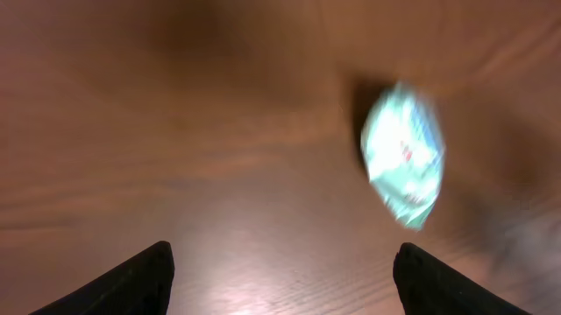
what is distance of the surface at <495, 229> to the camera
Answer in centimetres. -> 30.4 cm
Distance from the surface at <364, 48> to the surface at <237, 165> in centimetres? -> 16.0 cm
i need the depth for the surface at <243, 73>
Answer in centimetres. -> 24.2 cm
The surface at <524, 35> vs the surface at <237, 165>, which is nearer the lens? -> the surface at <237, 165>
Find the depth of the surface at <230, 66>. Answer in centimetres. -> 24.0 cm
